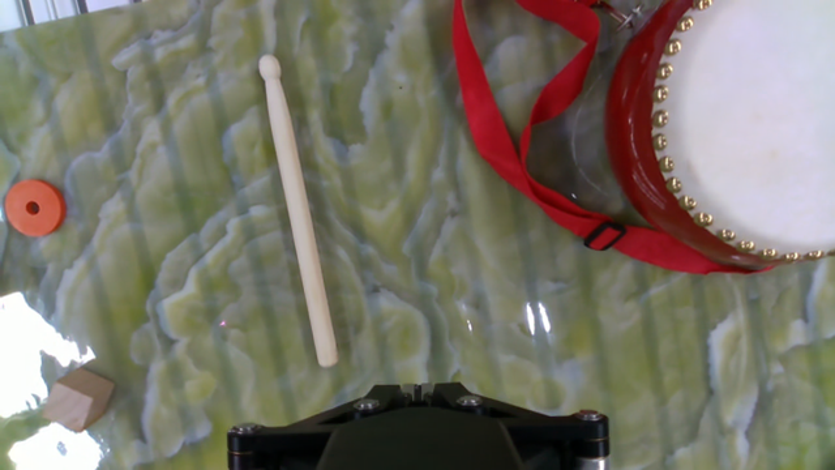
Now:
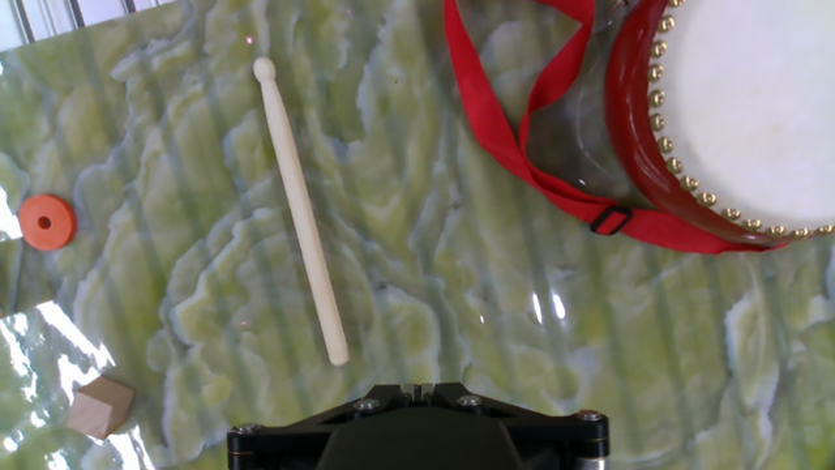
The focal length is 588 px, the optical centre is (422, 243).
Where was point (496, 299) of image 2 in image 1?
[487, 308]
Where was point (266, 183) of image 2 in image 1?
[264, 181]
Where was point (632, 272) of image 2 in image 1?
[621, 288]
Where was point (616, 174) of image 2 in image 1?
[610, 191]
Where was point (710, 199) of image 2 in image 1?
[706, 219]
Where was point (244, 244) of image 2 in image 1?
[238, 241]
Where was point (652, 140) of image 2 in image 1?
[654, 159]
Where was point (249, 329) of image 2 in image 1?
[238, 327]
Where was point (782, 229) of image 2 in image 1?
[773, 252]
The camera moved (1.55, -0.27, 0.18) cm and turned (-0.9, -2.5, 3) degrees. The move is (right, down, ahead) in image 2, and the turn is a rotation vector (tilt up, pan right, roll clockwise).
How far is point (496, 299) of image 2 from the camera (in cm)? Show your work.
Match in image 1: (487, 308)
Lens distortion: small
Corrected for the turn = (487, 308) rotated by (0.9, 2.5, -3) degrees = (516, 295)
Shift in x = 516 − 496 = 20 px
Pixels from centre = 516 − 422 = 94 px
Depth = (focal length × move right − pixels from centre × move ahead) / shift = (588 × 1.55 − 94 × 0.18) / 20 = (911.4 − 16.92) / 20 = 894.48 / 20 = 44.7 cm
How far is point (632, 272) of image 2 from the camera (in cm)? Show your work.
Match in image 1: (621, 288)
Lens distortion: small
Corrected for the turn = (621, 288) rotated by (0.9, 2.5, -3) degrees = (652, 268)
Shift in x = 652 − 632 = 20 px
Pixels from centre = 652 − 422 = 230 px
Depth = (focal length × move right − pixels from centre × move ahead) / shift = (588 × 1.55 − 230 × 0.18) / 20 = (911.4 − 41.4) / 20 = 870 / 20 = 43.5 cm
